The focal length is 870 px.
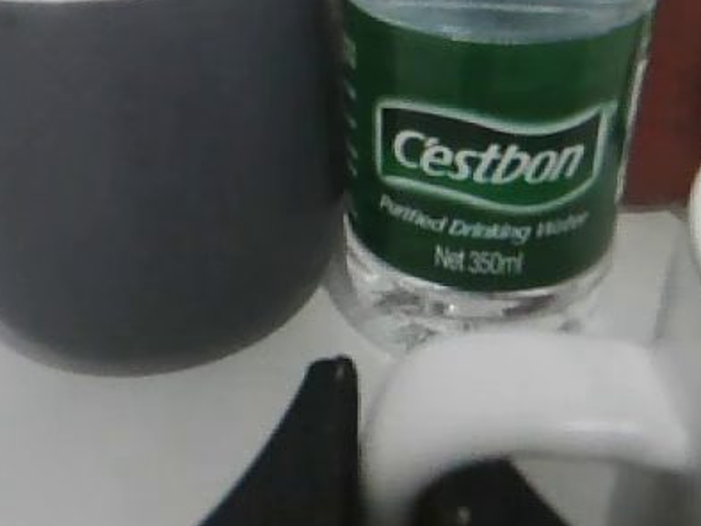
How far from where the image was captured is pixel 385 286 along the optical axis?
0.18 metres

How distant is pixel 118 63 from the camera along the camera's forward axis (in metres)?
0.14

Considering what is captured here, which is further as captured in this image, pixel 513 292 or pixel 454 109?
pixel 513 292

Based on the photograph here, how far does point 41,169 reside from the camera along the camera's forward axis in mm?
157

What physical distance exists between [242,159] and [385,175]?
0.03 meters

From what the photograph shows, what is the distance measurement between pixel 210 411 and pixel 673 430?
120mm

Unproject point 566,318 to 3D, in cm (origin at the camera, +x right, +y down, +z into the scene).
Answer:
(4.4, 1.1, 18.0)

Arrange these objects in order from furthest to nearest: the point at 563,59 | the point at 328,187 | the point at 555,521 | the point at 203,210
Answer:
the point at 328,187, the point at 203,210, the point at 563,59, the point at 555,521

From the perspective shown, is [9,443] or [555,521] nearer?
[555,521]

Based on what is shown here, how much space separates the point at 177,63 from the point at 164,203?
0.03m

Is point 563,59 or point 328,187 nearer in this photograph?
point 563,59

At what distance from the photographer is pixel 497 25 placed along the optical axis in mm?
138

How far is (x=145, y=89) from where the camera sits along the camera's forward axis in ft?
0.49

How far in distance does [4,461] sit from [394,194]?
3.52 inches

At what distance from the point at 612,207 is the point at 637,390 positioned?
10.0cm

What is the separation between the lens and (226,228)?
170 mm

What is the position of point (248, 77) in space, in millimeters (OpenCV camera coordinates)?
(-19, -34, 158)

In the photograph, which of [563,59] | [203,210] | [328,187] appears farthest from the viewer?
[328,187]

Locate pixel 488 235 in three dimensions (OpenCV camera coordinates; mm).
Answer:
(25, -5, 161)

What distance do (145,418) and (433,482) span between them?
0.10 m

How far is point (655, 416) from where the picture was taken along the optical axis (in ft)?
0.25

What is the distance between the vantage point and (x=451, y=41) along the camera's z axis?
14.2 cm

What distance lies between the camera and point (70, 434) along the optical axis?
176 mm
